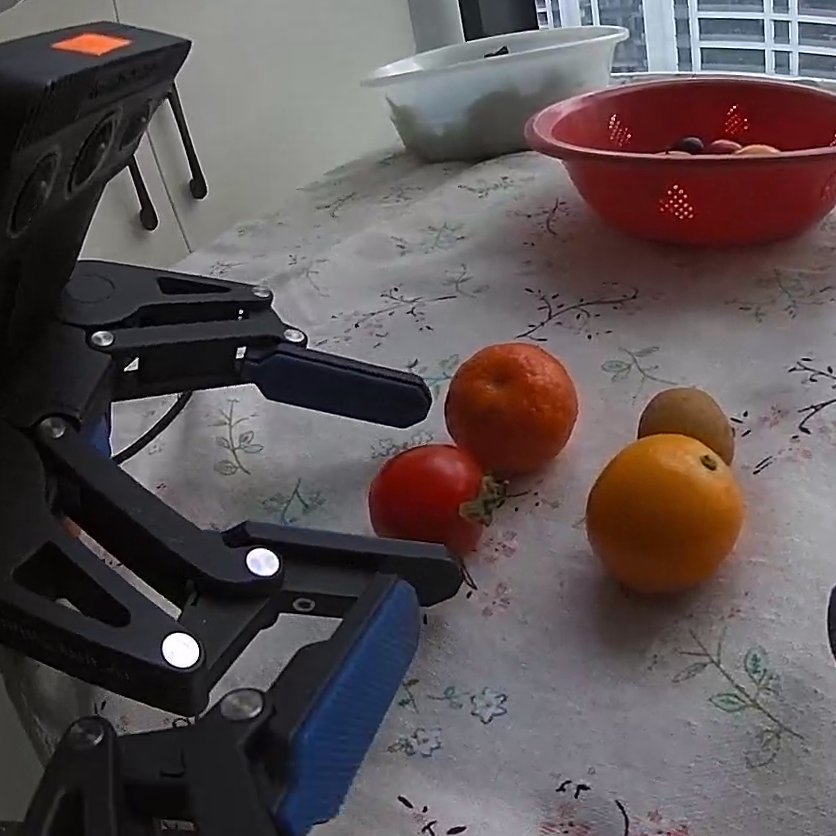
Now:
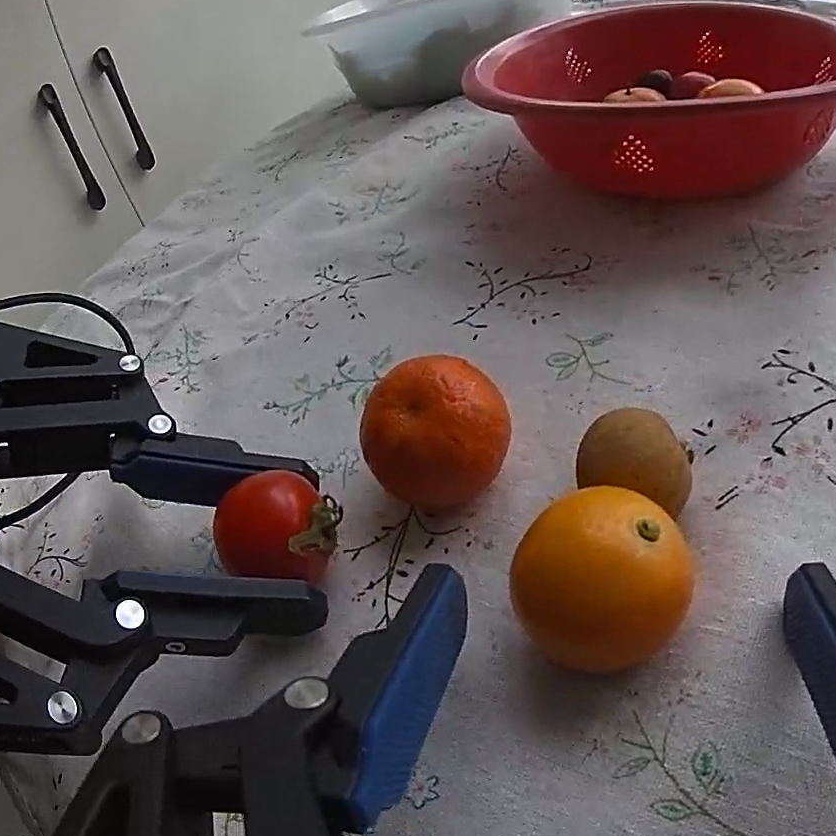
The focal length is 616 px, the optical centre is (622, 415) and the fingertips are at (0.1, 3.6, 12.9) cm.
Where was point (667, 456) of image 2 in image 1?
[716, 422]
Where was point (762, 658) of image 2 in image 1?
[800, 583]
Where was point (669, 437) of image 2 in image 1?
[716, 409]
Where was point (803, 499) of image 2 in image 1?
[826, 468]
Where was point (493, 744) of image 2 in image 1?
[560, 665]
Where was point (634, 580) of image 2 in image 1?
[697, 501]
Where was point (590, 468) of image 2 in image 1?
[653, 428]
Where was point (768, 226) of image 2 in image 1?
[790, 269]
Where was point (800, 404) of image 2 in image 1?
[821, 396]
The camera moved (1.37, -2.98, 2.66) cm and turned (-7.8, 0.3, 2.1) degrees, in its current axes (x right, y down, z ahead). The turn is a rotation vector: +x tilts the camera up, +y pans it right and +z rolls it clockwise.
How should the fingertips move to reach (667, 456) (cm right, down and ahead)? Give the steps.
Same point in image 1: (716, 422)
Lens distortion: small
Corrected for the turn = (716, 422) rotated by (7.8, -0.3, -2.1) degrees = (712, 334)
Shift in y = 334 - 456 = -122 px
Pixels from centre = 334 - 415 = -81 px
Depth = (focal length × move down - pixels from centre × move ahead) / shift = (616 × (-2.98) - (-81) × 2.66) / (-122) = (-1835.68 - (-215.46)) / (-122) = -1620.22 / (-122) = 13.3 cm
Right of the camera = (x - centre x) × depth / focal length = (667 - 622) × 13.3 / 616 = 1.0 cm
Down from the camera = (y - centre y) × depth / focal length = (456 - 415) × 13.3 / 616 = 0.9 cm
From the fingertips = (right, down, depth) - fingertips = (1.0, 0.9, 13.3) - (0.1, 3.6, 12.9) = (0.9, -2.7, 0.4) cm
If I closed now, would that point be between the fingertips? no
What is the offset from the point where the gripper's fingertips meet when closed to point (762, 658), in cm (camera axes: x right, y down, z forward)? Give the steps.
Same point in image 1: (800, 583)
Lens distortion: noticeable, but triangulation still works here
Corrected for the turn = (800, 583) rotated by (7.8, -0.3, -2.1) degrees = (796, 489)
Shift in y = 489 - 658 = -169 px
Pixels from centre = 489 - 415 = 74 px
Depth = (focal length × move down - pixels from centre × move ahead) / shift = (616 × (-2.98) - 74 × 2.66) / (-169) = (-1835.68 - 196.84) / (-169) = -2032.52 / (-169) = 12.0 cm
Right of the camera ≈ 3.0 cm
Down from the camera ≈ 5.1 cm
From the fingertips = (right, down, depth) - fingertips = (3.0, 5.1, 12.0) - (0.1, 3.6, 12.9) = (2.9, 1.5, -0.9) cm
If I closed now, would that point be between the fingertips? maybe
